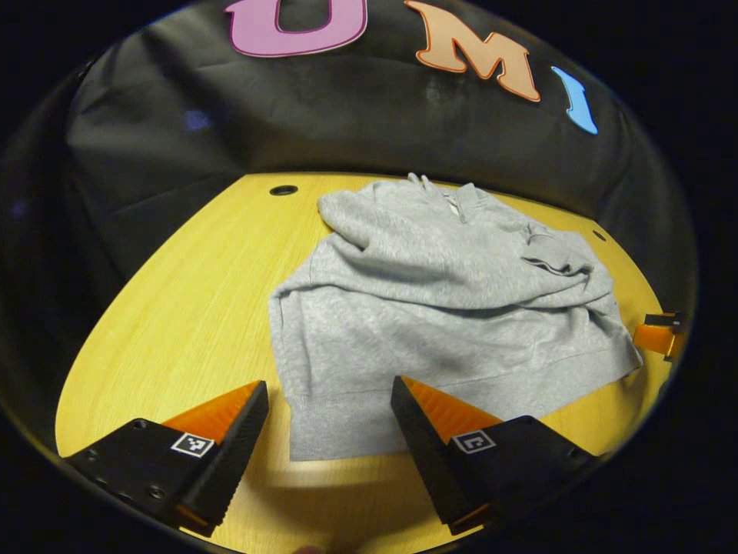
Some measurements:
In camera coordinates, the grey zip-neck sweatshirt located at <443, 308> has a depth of 20.7 centimeters.
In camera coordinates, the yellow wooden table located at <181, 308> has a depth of 18.6 centimeters.
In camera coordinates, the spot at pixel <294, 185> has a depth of 44.4 centimeters.
